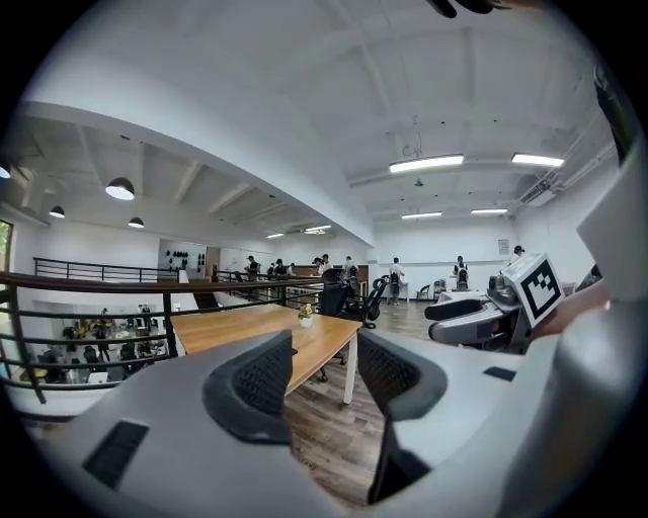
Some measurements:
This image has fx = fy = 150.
**Which sits in front relative to the camera, the spot at pixel [379, 367] or the spot at pixel [319, 261]?**
the spot at pixel [379, 367]

**How far is the spot at pixel [311, 238] from me, looking through this camera, in centimetres?**
614 cm

**From where this photo was taken, how far away is the spot at pixel [336, 155], in centimetres?**
288 cm

**what depth is the spot at pixel [184, 221] at
(in centimetres)**
423 cm

**The spot at pixel [437, 331] vs the spot at pixel [275, 159]: is the first one farther from the camera?**
no

**How far apart, point to point, are the spot at pixel [275, 159] and the spot at pixel [379, 367], in centimetres?**
221 cm

